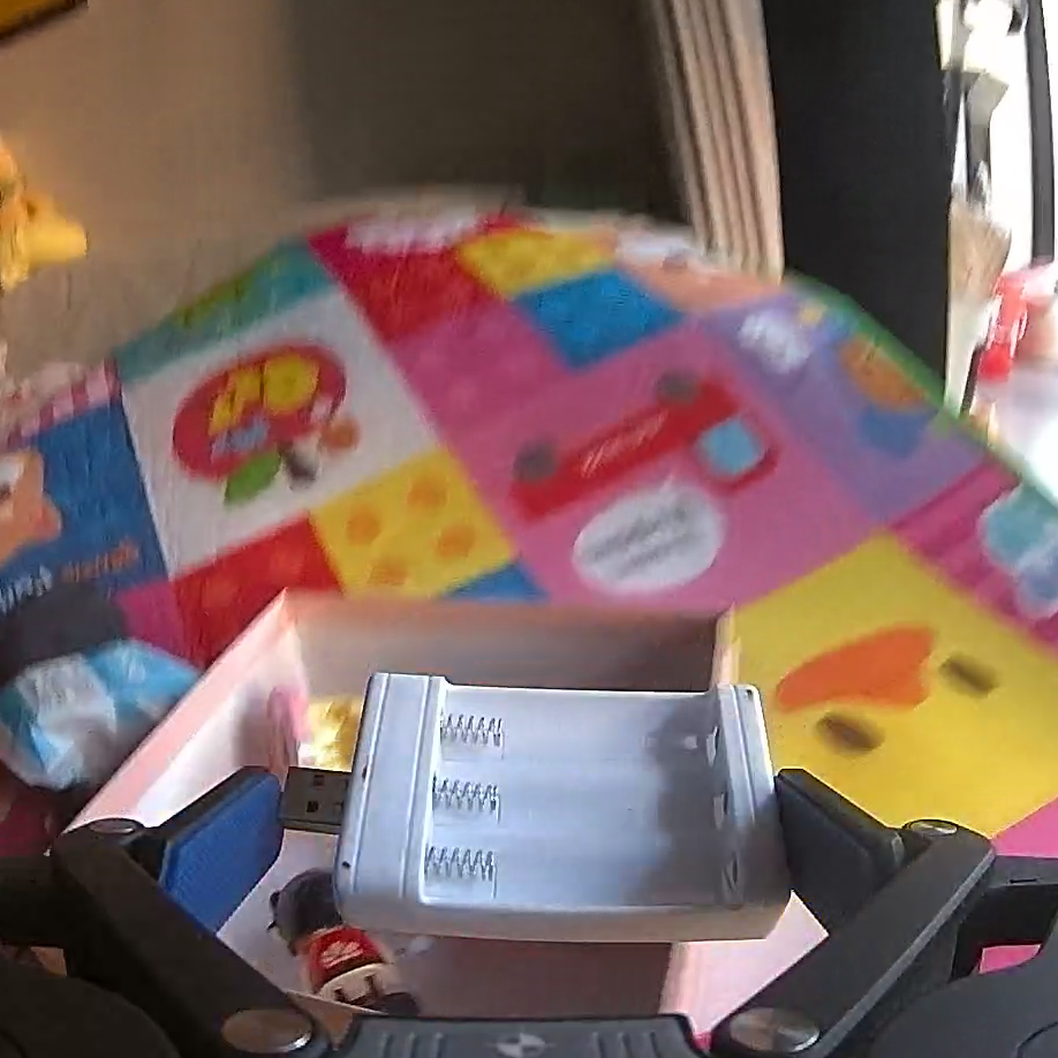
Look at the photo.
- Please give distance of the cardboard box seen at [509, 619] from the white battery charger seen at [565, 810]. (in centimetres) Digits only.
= 22.5
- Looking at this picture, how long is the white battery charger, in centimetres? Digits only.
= 6.4
